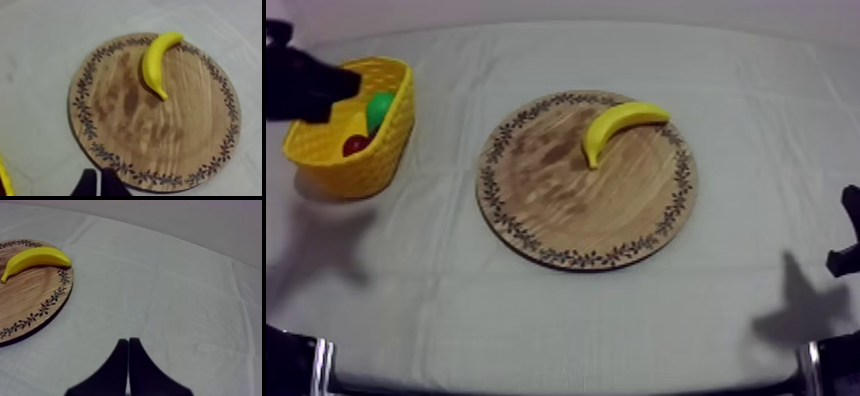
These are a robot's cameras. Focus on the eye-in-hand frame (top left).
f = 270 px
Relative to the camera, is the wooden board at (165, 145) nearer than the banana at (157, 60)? Yes
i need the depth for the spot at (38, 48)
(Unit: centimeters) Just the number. 50.8
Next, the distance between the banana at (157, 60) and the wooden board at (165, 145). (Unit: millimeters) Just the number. 157
